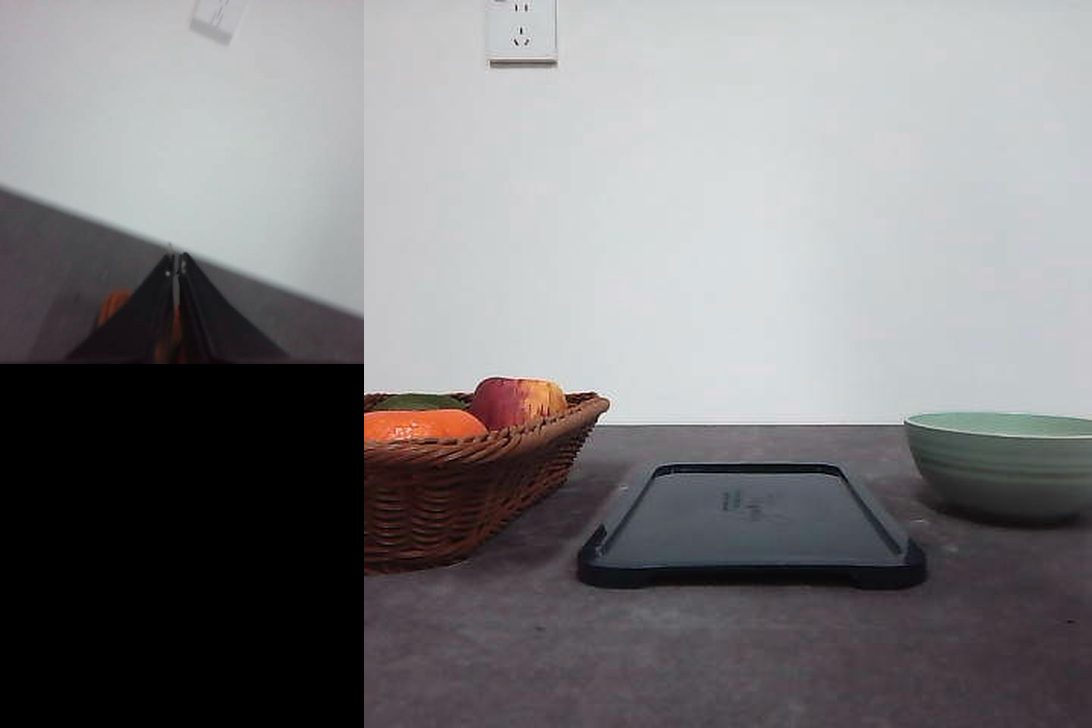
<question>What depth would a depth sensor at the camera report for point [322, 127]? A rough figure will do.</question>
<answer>0.75 meters</answer>
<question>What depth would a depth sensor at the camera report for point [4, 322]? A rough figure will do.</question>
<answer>0.42 meters</answer>
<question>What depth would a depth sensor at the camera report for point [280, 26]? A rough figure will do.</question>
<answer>0.68 meters</answer>
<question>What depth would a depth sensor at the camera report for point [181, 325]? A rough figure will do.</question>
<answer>0.12 meters</answer>
